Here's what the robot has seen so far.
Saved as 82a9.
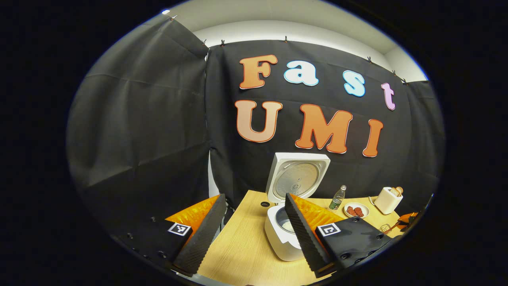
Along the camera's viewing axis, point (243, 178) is 98.0 cm out.
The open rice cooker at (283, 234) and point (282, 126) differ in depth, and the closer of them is the open rice cooker at (283, 234).
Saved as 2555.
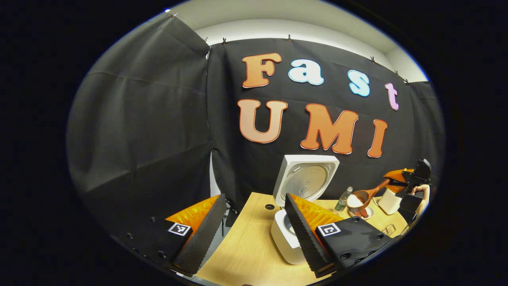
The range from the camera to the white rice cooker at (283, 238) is 29.1 cm.
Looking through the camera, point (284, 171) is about 36.4 cm away.
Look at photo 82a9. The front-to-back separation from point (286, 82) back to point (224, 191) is 30.8 cm.
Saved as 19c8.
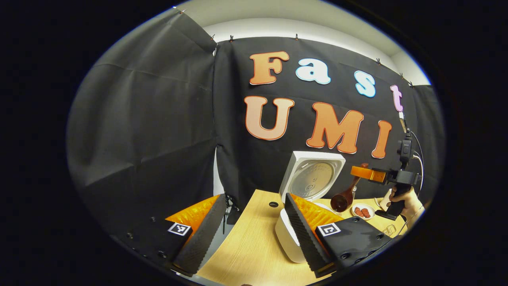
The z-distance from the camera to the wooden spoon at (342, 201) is 28.9 cm.
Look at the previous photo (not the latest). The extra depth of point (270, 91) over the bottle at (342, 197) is 25.4 cm.
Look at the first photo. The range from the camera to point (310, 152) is 75.8 cm.
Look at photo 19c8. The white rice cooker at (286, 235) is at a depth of 30.4 cm.
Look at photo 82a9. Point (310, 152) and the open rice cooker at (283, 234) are 59.2 cm apart.
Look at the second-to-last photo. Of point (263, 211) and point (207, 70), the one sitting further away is point (207, 70).
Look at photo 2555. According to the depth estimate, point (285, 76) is 69.6 cm from the camera.
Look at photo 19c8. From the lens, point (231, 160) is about 98.6 cm away.
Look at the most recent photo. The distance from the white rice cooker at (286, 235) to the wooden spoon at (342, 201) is 21.9 cm.
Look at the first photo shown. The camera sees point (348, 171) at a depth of 69.3 cm.
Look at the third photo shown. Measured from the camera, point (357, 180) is 24.7 cm away.
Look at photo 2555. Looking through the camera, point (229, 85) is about 84.0 cm away.
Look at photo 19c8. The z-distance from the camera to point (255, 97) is 79.8 cm.
